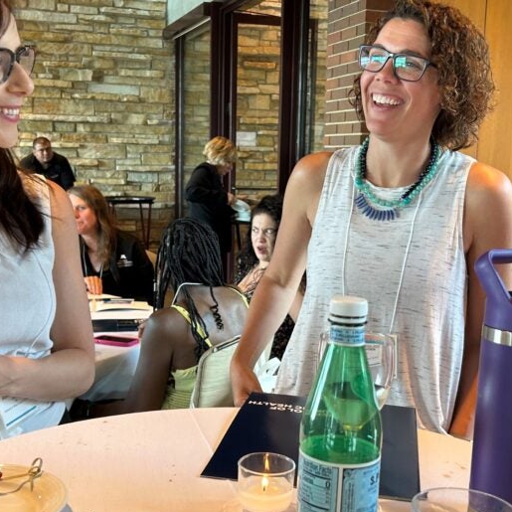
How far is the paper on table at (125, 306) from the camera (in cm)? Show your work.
Opposite edges: (89, 304), (151, 306)
Actual size ≈ 28.5 cm
Size in the image = √((151 − 89)² + (306 − 304)²) = 62 px
Focal length ≈ 750 px
Distance = focal length × actual size ÷ size in the image = 750 × 28.5 ÷ 62 = 344.8 cm
